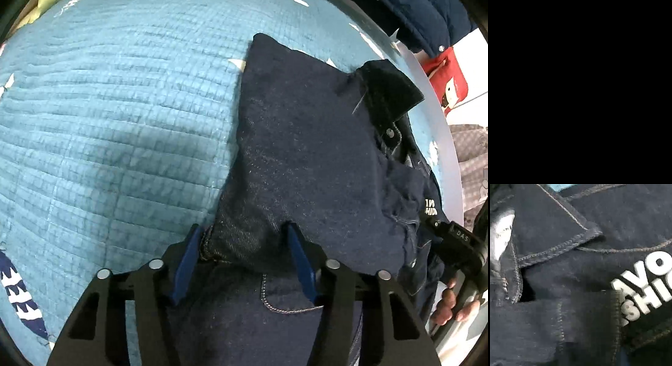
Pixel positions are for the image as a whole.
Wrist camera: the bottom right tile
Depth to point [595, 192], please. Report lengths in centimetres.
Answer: 19.5 centimetres.
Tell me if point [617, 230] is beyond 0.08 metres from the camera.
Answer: Yep.
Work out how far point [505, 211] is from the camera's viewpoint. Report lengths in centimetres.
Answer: 24.7 centimetres.
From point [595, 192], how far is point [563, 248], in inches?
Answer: 3.2 inches.
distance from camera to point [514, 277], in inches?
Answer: 6.3 inches.
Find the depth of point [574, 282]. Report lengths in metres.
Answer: 0.150 metres.
